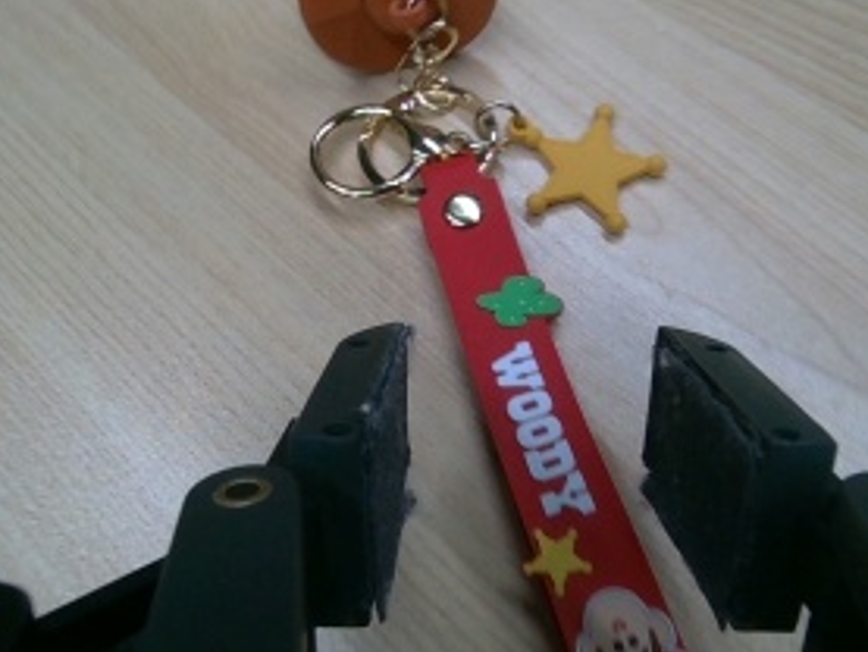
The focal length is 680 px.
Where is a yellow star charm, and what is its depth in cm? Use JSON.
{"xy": [590, 164], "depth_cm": 14.0}
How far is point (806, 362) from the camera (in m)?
0.124
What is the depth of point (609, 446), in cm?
12.2
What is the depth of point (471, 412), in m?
0.125
